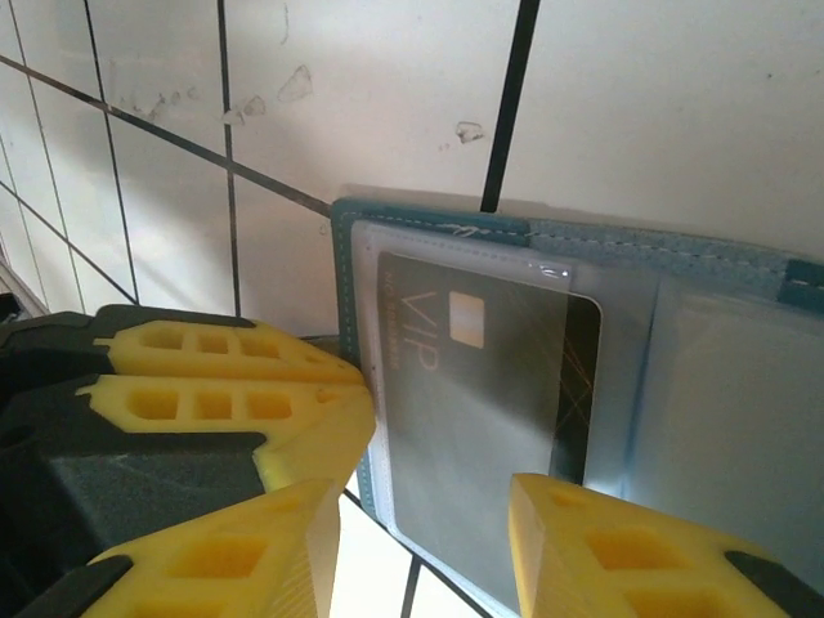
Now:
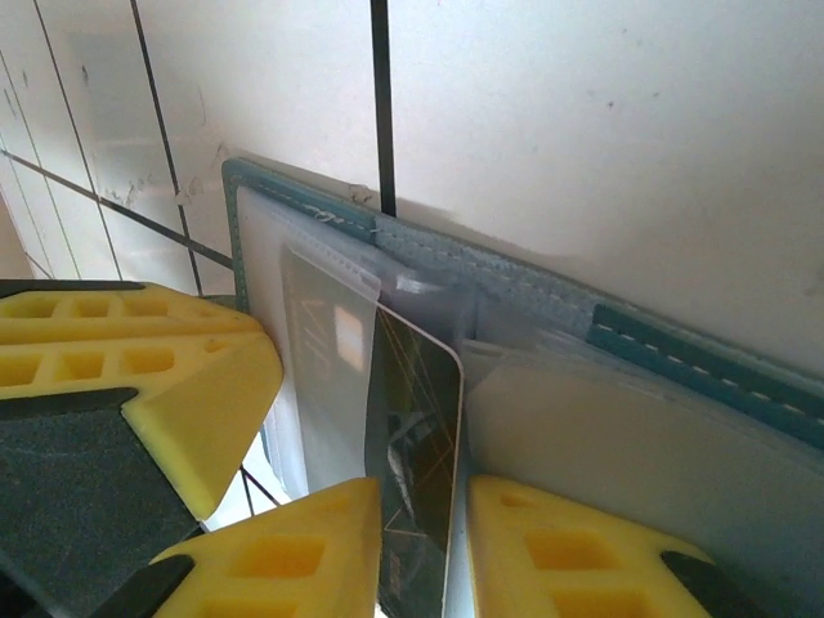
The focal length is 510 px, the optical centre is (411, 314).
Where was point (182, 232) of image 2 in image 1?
[223, 153]
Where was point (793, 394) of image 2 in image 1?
out of view
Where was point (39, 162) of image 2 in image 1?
[23, 61]
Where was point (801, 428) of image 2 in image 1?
out of view
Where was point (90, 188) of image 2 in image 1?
[98, 96]
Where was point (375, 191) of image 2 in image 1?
[492, 129]
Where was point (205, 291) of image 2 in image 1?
[240, 217]
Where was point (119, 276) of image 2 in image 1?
[117, 195]
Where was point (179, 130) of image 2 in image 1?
[247, 45]
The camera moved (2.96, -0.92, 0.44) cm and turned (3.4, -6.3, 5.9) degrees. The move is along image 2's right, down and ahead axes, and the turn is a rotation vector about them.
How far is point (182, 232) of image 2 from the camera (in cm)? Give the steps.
Match in image 1: (223, 153)
Lens distortion: small
With the camera's turn undone = (223, 153) rotated by (-3.4, 6.3, -5.9) degrees = (274, 207)
Parallax in x = 274 - 182 = 92 px
Pixels from centre = 274 - 411 = -137 px
Depth = (focal length * move right - pixels from centre * move ahead) / parallax = (510 * 2.96 - (-137) * 0.44) / 92 = (1509.6 - (-60.28)) / 92 = 1569.88 / 92 = 17.1 cm
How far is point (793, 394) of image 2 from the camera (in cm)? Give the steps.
Match in image 1: out of view, so can't triangulate
Depth ~ 5.5 cm
